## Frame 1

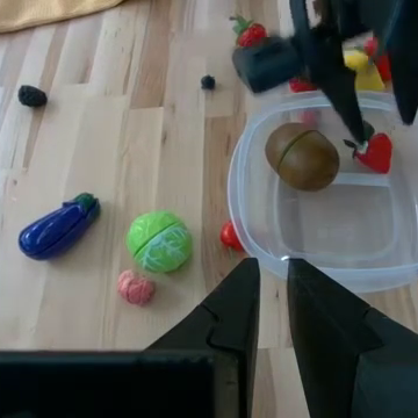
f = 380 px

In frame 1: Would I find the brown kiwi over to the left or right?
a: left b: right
b
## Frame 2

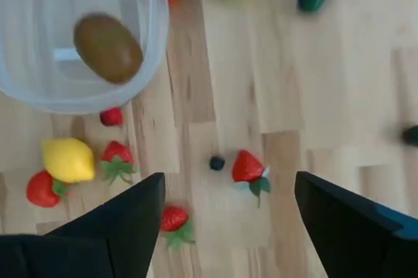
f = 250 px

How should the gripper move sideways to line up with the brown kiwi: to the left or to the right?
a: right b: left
b
